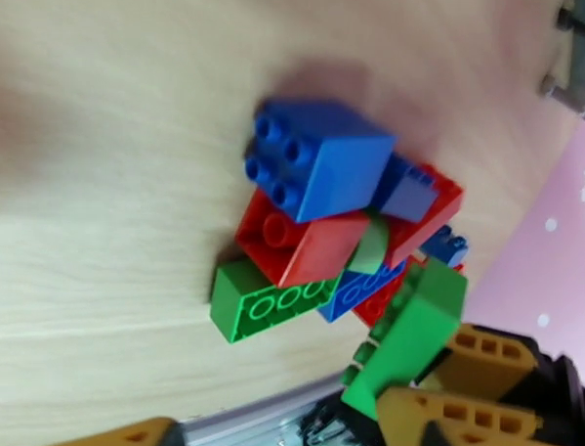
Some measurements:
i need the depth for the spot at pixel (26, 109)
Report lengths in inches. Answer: 3.4 inches.
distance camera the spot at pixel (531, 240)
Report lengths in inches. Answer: 26.1 inches.
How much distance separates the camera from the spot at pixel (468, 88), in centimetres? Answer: 22.3 centimetres.
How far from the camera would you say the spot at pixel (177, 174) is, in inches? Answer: 5.3 inches.
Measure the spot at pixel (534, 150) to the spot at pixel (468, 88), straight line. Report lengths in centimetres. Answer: 25.7 centimetres.
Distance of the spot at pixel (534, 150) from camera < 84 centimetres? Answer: Yes.
